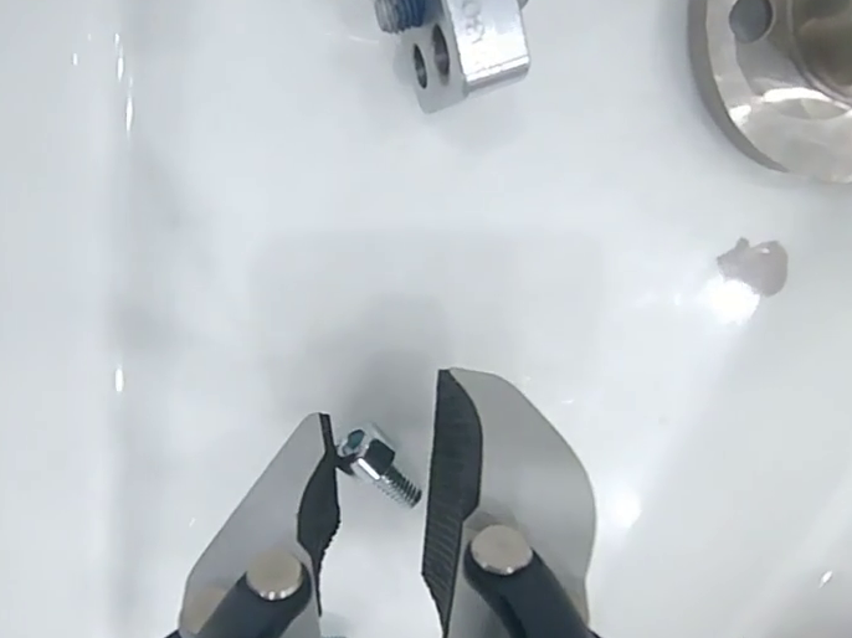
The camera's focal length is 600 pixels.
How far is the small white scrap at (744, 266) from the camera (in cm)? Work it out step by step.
Real span ~ 1.5 cm
Opposite edges: (716, 263), (787, 271)
Apparent span = sqrt((787 - 716)**2 + (271 - 263)**2) = 71 px
Depth = focal length * real span / apparent span = 600 * 1.5 / 71 = 12.7 cm
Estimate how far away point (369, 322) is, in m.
0.14
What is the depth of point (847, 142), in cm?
10.7
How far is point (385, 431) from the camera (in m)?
0.15
